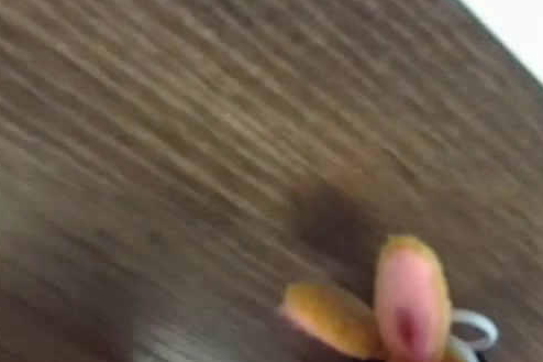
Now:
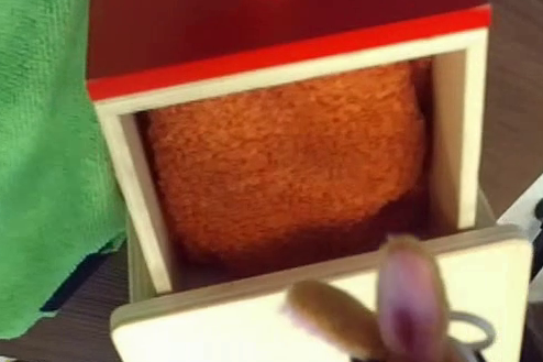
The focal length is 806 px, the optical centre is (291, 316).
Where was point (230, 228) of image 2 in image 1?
out of view
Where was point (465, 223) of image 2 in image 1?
out of view
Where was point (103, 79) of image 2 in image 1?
out of view
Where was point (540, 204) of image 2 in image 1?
out of view
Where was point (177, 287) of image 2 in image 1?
out of view
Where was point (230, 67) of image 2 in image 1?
out of view
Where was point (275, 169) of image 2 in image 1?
out of view
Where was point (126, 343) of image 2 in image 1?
out of view
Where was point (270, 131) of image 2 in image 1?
out of view
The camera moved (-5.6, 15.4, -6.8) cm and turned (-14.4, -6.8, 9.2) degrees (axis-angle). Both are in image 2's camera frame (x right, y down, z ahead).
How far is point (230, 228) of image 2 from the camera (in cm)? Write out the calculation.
Match in image 1: out of view, so can't triangulate
Estimated depth ≈ 29.3 cm
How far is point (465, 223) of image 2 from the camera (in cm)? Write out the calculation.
Match in image 1: out of view, so can't triangulate
Estimated depth ≈ 28.0 cm
